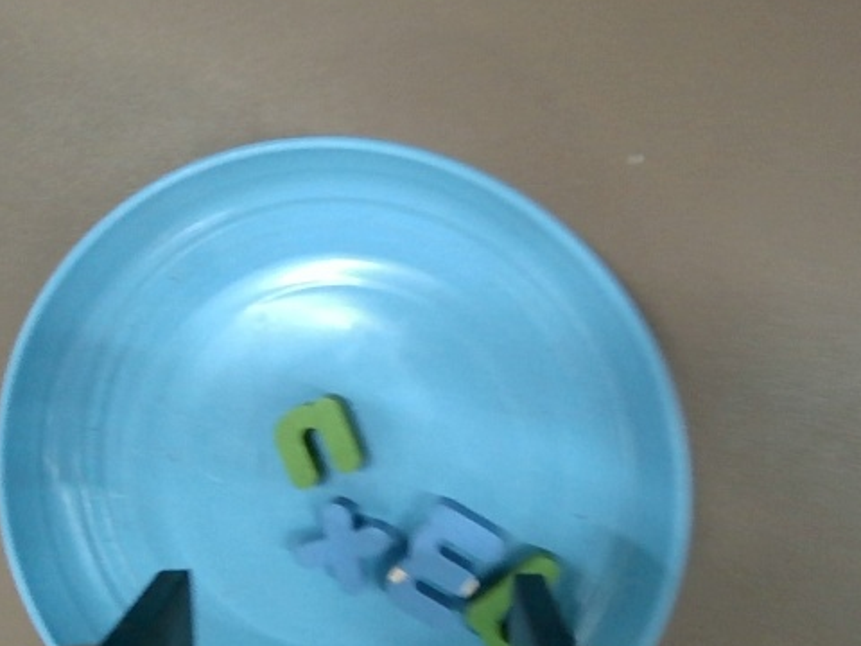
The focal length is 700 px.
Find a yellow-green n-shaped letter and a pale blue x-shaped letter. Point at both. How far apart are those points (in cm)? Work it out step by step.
Yellow-green n-shaped letter: at (321, 436), depth ≈ 21.4 cm
Pale blue x-shaped letter: at (347, 544), depth ≈ 21.3 cm
Gap in the image plane ≈ 3.4 cm
Depth gap = 21.4 − 21.3 = 0.1 cm
Straight-line distance = √(gap in the image plane² + depth gap²) = √(3.4² + 0.1²) = 3.4 cm
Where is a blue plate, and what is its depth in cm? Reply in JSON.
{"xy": [139, 320], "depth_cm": 20.8}
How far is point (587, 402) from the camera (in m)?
0.20
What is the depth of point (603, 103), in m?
0.20
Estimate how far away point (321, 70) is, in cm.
20.8
